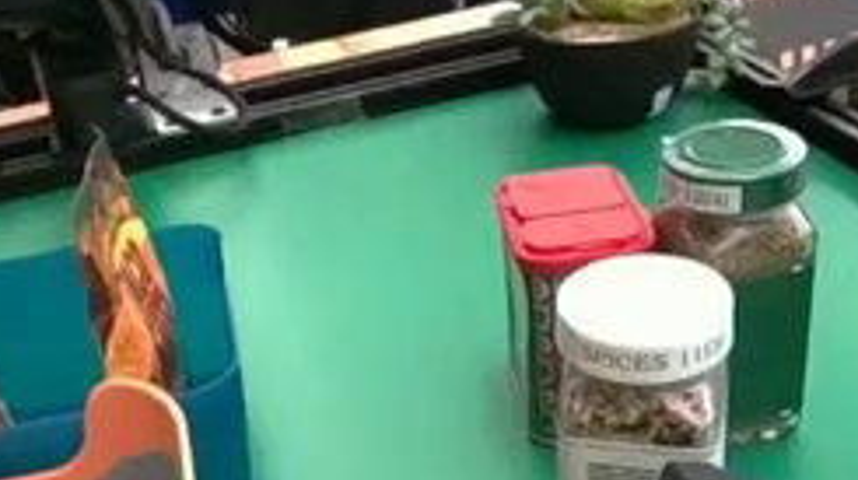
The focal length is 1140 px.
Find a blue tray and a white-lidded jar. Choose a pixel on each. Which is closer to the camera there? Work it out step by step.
Blue tray: pixel (15, 303), depth ≈ 47.4 cm
White-lidded jar: pixel (646, 303), depth ≈ 29.3 cm
Depths: 29.3 < 47.4
Answer: white-lidded jar
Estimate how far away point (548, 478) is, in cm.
41.0
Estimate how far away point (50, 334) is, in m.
0.481
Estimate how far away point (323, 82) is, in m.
0.774
